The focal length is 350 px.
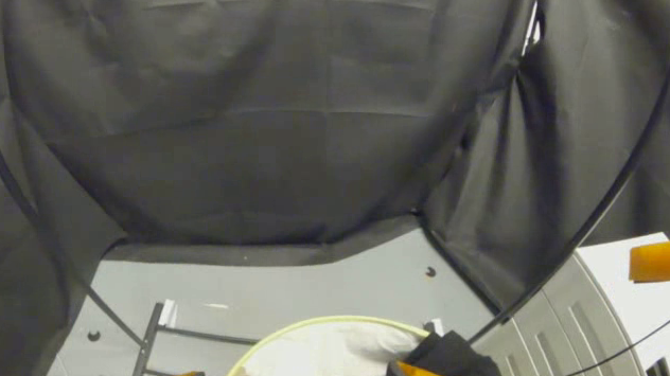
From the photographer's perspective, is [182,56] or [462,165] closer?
[182,56]

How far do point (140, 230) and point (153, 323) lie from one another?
0.388 metres

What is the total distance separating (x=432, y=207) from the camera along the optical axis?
1.468 m

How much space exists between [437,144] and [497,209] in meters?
0.398

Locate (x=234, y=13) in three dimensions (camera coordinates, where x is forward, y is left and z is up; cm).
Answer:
(71.6, 23.1, 50.2)

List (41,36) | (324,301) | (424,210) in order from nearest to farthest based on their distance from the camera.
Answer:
1. (41,36)
2. (324,301)
3. (424,210)

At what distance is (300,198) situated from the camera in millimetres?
1145

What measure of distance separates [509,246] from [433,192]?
1.384 ft

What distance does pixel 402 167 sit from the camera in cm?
120.3

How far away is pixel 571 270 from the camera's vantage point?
23.21 inches

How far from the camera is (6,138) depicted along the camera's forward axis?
60.2cm

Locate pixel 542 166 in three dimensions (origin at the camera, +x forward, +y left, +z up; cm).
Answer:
(109.0, -77.3, 10.2)

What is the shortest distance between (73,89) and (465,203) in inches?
57.48

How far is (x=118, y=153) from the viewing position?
2.800 feet

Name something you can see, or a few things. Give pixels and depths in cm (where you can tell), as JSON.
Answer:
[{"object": "laundry hamper", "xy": [293, 353]}, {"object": "grey floor", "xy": [272, 291], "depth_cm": 112.6}]

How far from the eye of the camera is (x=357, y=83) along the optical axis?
94.0 cm

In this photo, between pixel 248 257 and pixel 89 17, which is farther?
pixel 248 257

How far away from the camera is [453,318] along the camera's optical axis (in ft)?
3.734
